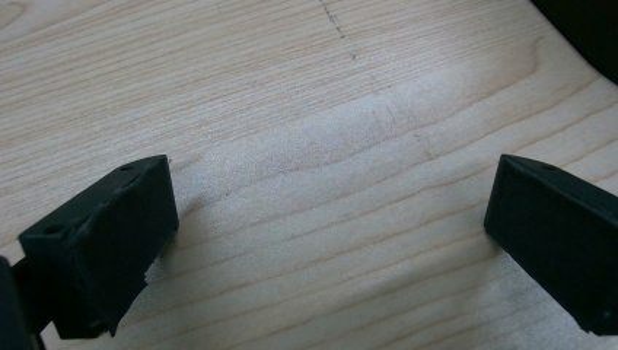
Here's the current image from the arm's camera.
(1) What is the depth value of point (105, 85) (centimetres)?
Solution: 11.5 centimetres
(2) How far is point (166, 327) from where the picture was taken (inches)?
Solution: 3.4 inches
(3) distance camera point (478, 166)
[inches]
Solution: 4.2 inches
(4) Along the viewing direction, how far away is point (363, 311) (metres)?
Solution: 0.089 metres
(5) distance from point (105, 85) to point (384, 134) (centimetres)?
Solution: 10.3 centimetres
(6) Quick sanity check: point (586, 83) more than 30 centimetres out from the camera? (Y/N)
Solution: N
